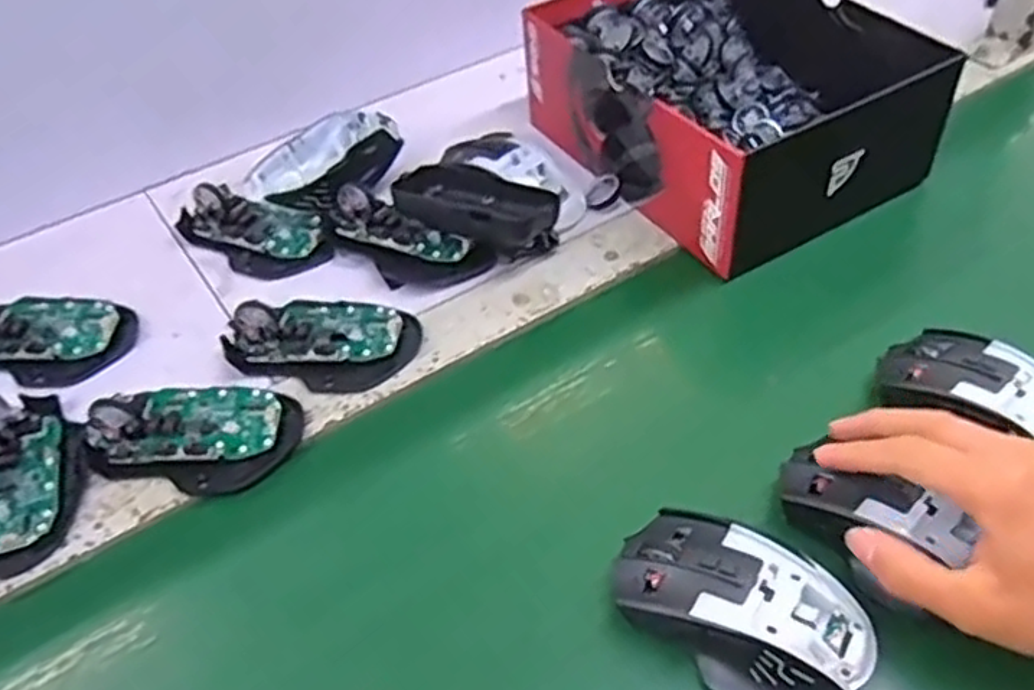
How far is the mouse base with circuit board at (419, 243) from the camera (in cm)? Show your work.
Endpoints: (337, 192), (492, 267)
True size ≈ 11.4 cm
Size in the image = sqrt((492 - 337)^2 + (267 - 192)^2) = 172 px
Focal length ≈ 840 px
Distance = focal length * true size / size in the image = 840 * 11.4 / 172 = 55.7 cm
